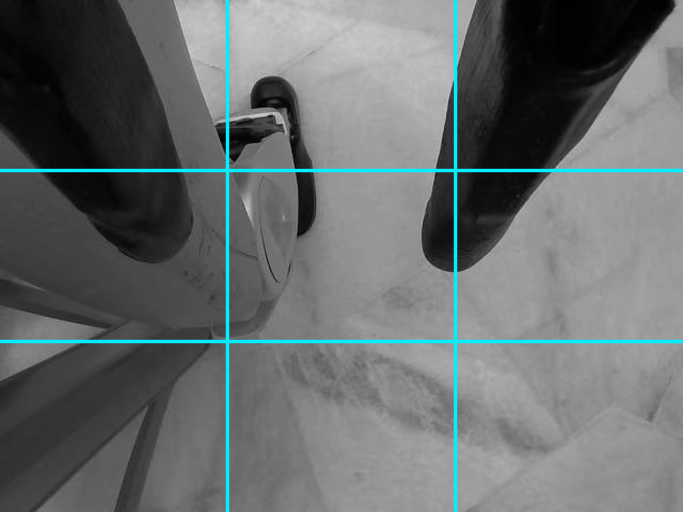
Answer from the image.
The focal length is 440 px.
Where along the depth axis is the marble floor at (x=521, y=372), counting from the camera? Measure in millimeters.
595
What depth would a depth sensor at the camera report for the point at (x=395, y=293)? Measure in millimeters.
582
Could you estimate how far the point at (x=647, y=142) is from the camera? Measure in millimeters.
593
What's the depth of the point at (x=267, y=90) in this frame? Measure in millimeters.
553
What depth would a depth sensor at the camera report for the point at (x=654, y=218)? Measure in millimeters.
598
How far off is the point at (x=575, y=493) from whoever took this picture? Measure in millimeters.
608
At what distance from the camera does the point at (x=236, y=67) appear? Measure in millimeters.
570
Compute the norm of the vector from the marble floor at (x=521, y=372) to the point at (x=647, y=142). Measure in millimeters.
361
